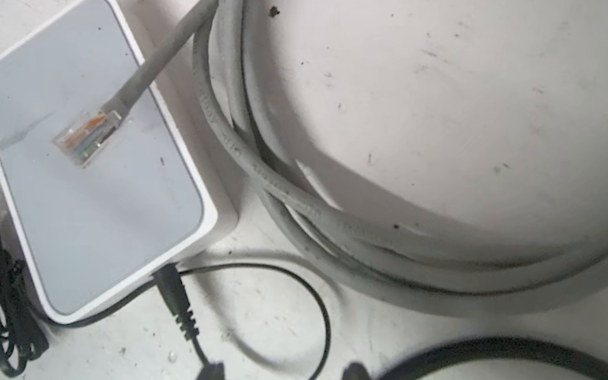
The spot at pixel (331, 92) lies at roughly 17 cm from the camera.
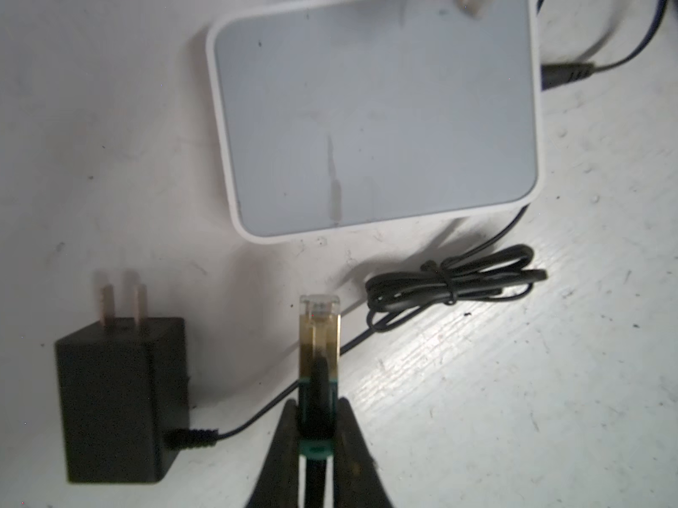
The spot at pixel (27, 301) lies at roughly 11 cm from the camera.
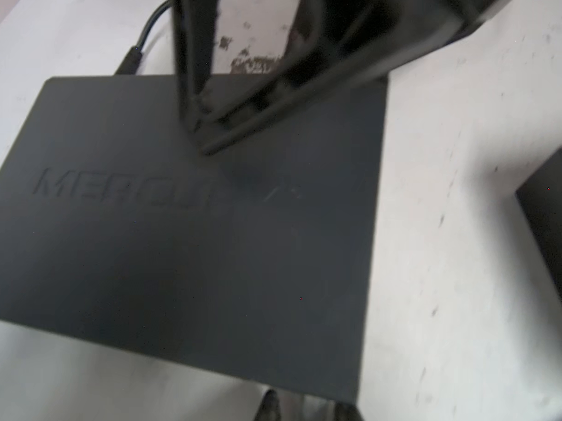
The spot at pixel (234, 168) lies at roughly 12 cm from the camera.
